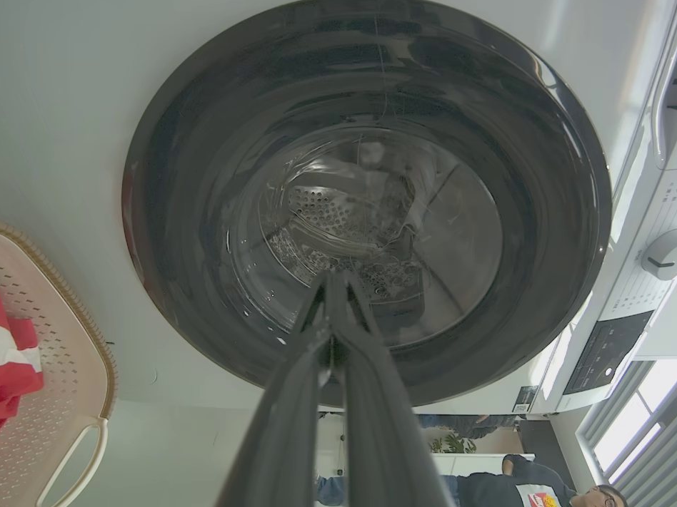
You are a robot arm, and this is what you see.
Say how much deeper the spot at pixel <140, 376> sits than the spot at pixel <422, 79>. Use centimetres. Roughly is fine.
27
Say how much deeper the basket near <72, 339> sits than the spot at pixel <495, 205>. Use centimetres. Roughly is fine.
7
Say how much deeper the spot at pixel <505, 216> sits than the spot at pixel <258, 52>. Use centimetres. Roughly is fine.
7
Say how much deeper the spot at pixel <57, 356> sits than the spot at pixel <271, 87>. Use centimetres. Roughly is fine.
13
Say how far the spot at pixel <258, 52> is from the basket near <72, 339>. Use centimetres. Roughly is fine.
39
Determine the distance from the spot at pixel <140, 376> to the spot at pixel <422, 79>. Use centimetres. Roughly is fine.
58
Between the spot at pixel <495, 205> and the spot at pixel <271, 87>, what's the distance, in centimetres? Roughly is fine.
23
